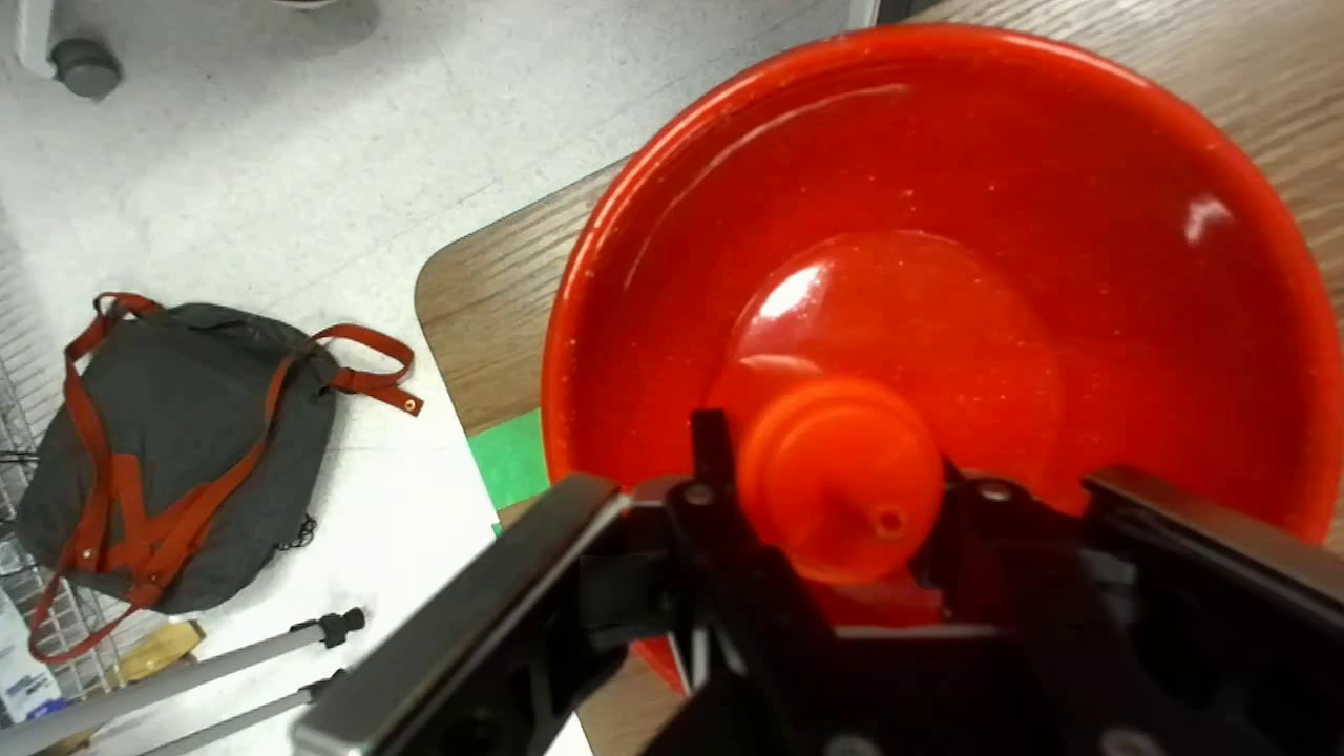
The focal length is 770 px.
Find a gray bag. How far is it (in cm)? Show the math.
Position in the image: (194, 419)
Edge pixels: (170, 614), (262, 316)
Apparent size = √((262 − 170)² + (614 − 316)²) = 312 px
Physical size ≈ 39.4 cm
Depth = focal length × physical size / apparent size = 770 × 39.4 / 312 = 97.2 cm
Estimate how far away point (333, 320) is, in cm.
103.5
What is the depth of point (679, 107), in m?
0.94
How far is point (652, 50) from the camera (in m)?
0.95
